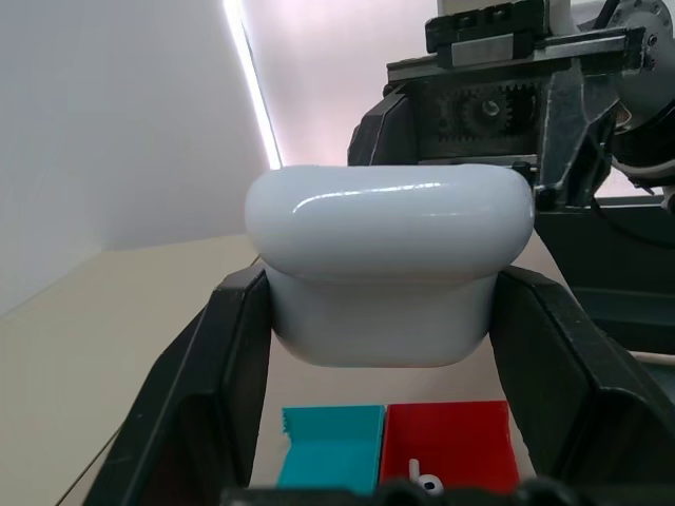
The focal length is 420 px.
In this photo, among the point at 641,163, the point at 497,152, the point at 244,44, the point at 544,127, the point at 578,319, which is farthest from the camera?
the point at 244,44

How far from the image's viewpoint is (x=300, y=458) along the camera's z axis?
0.911ft

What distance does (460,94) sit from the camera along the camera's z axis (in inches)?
5.67

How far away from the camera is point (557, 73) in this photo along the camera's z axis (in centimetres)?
12.0

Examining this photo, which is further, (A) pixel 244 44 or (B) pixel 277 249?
(A) pixel 244 44

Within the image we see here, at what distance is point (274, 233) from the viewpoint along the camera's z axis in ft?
0.244

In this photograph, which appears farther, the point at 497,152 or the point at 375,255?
the point at 497,152

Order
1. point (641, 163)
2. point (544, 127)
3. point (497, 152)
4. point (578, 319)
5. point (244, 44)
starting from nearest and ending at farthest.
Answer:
point (578, 319)
point (544, 127)
point (497, 152)
point (641, 163)
point (244, 44)

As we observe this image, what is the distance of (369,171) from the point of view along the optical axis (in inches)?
3.07

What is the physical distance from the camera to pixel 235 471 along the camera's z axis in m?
0.069

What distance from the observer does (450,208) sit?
0.234ft

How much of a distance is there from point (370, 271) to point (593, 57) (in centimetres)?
10.3

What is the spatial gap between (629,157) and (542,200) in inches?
8.83

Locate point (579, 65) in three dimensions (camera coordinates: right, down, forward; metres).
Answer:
(0.071, -0.056, 0.121)

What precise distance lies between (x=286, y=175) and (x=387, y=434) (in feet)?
0.691

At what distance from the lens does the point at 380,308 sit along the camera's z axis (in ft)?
0.290

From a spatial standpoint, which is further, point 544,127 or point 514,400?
point 544,127

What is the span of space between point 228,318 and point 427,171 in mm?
45

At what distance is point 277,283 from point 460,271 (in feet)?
0.123

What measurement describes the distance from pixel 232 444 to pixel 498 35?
5.29 inches

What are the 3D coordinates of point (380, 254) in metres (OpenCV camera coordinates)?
(0.008, 0.000, 0.075)

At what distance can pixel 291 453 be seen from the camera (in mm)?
282

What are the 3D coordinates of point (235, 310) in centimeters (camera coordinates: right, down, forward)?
(-1.9, 1.0, 7.7)
